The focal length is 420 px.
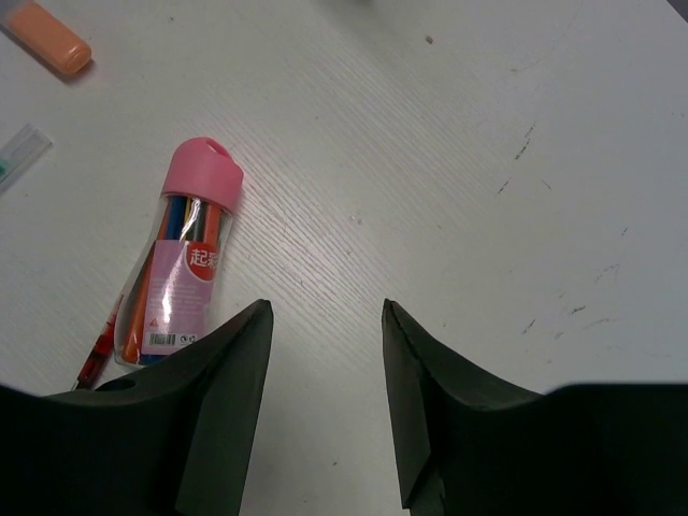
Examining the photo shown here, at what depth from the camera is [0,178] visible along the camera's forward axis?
0.812ft

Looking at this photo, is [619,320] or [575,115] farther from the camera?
[575,115]

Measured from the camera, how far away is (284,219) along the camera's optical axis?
0.277 metres

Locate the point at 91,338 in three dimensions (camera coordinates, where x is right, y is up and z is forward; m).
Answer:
(-0.148, -0.043, 0.244)

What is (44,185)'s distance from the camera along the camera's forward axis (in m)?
0.252

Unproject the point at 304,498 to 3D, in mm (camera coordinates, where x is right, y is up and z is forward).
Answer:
(-24, -141, 252)

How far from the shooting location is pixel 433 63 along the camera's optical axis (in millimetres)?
320

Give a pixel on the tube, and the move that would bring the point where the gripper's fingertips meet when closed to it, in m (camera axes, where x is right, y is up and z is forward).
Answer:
[177, 269], offset (-0.081, 0.014, 0.072)

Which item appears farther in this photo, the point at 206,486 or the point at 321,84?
the point at 321,84

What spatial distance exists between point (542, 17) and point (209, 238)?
0.329m

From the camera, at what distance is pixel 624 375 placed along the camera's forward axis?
1.014ft

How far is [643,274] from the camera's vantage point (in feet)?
1.073

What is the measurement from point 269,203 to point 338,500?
0.627 feet

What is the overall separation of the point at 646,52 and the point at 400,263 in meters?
0.304

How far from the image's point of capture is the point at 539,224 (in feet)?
1.035

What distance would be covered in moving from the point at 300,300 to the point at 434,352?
180 mm

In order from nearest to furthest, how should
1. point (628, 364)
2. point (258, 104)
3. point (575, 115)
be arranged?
point (258, 104)
point (628, 364)
point (575, 115)

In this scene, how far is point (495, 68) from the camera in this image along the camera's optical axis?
1.085ft
